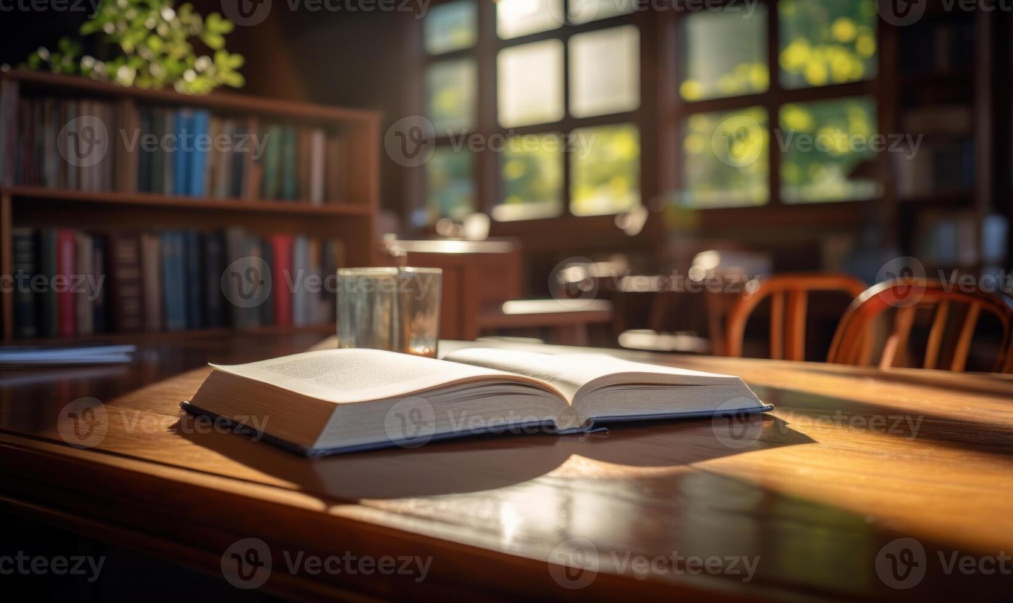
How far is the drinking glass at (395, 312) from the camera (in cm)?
100.1
